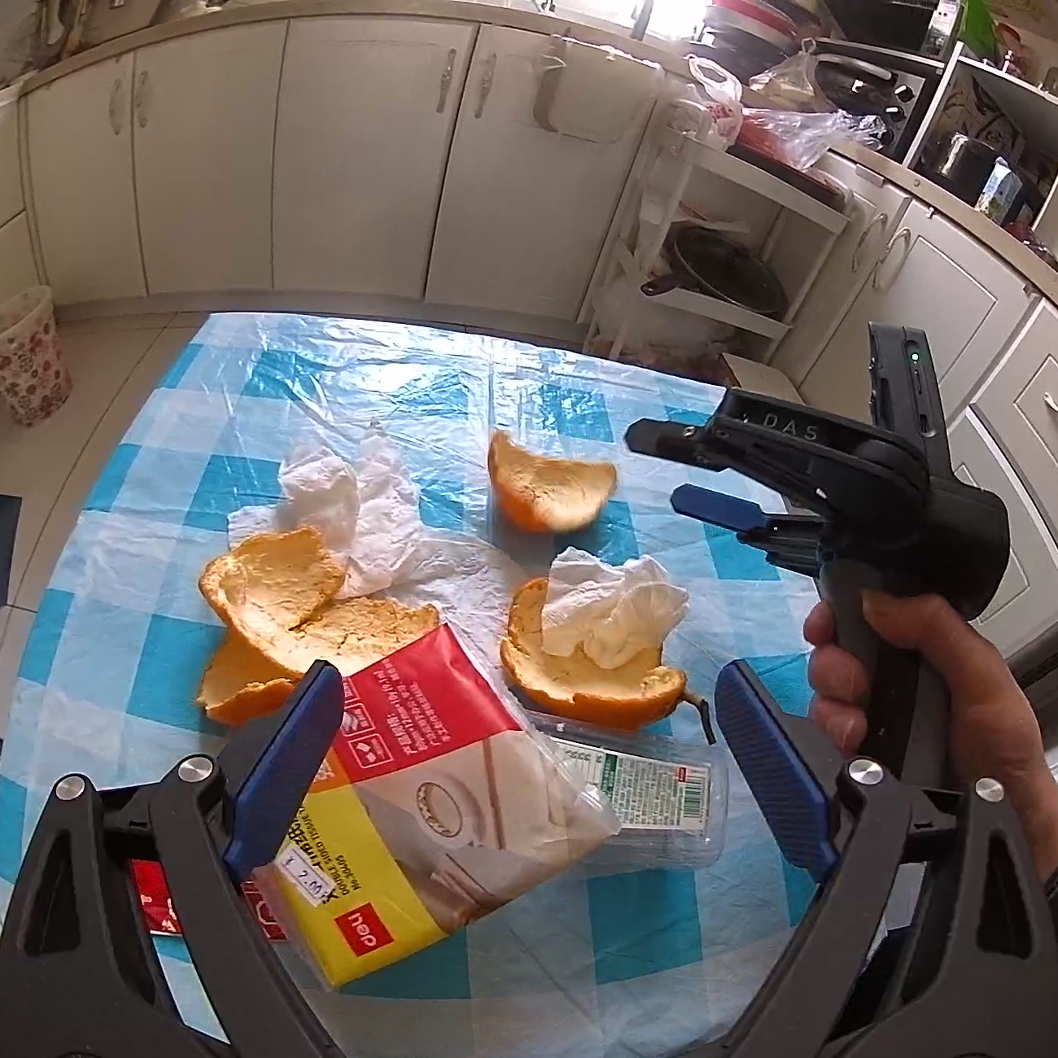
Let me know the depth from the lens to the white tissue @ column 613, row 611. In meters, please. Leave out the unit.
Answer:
0.223
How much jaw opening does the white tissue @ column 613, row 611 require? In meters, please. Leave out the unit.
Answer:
0.066
